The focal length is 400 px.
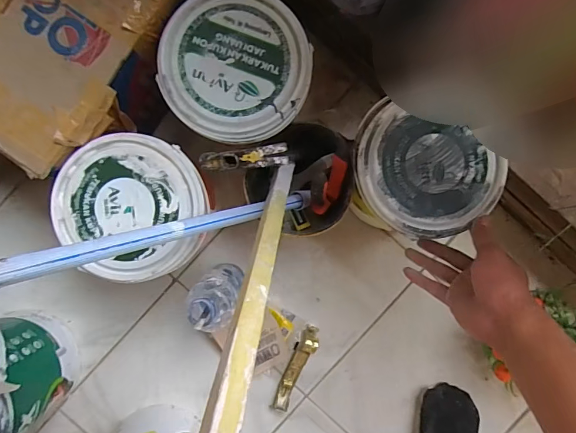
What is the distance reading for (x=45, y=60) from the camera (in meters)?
0.445

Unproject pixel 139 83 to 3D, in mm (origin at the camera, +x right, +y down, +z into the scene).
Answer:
(-198, -177, 530)

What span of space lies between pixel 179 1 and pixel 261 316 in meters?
0.386

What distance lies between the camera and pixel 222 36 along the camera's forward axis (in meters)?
0.476

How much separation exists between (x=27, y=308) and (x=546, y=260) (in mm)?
898

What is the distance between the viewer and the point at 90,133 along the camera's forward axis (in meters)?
0.475

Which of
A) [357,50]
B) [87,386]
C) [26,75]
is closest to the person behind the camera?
[26,75]

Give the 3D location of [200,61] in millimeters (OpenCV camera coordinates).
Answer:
(-105, -185, 476)

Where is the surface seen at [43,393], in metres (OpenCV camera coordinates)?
(-0.357, 0.259, 0.584)

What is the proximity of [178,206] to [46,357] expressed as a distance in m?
0.341

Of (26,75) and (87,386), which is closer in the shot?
(26,75)

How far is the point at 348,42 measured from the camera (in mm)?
609

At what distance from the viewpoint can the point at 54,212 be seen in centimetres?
47.4

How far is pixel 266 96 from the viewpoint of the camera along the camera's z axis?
0.480 metres

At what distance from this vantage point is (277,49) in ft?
1.565

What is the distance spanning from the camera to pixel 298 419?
68.4cm

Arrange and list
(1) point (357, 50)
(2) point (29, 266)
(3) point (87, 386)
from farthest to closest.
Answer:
1. (3) point (87, 386)
2. (1) point (357, 50)
3. (2) point (29, 266)

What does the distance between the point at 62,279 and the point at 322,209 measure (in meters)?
0.453

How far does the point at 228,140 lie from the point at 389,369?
48.7cm

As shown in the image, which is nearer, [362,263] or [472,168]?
[472,168]

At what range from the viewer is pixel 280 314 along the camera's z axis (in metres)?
0.662

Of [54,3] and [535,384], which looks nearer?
[535,384]

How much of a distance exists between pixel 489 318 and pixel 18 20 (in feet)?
1.959
